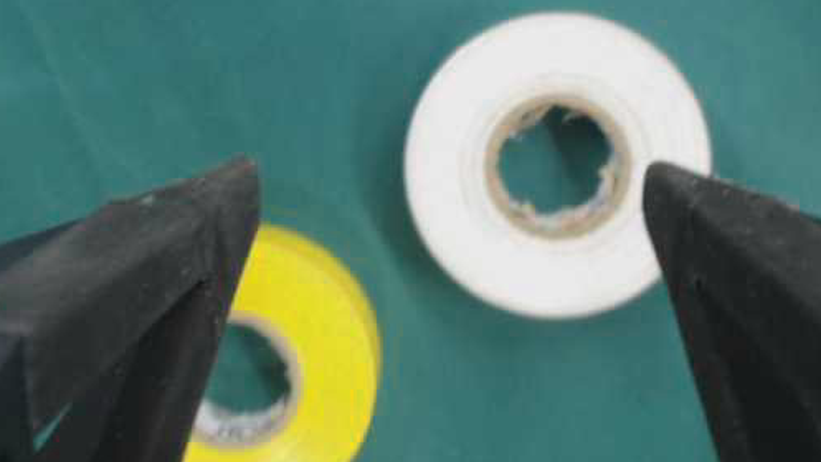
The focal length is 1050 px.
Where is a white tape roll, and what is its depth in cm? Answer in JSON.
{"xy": [578, 259], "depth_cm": 27.4}
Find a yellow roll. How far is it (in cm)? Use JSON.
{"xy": [296, 292], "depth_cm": 27.4}
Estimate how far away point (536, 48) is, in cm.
27.1
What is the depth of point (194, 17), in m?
0.29
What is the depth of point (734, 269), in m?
0.13
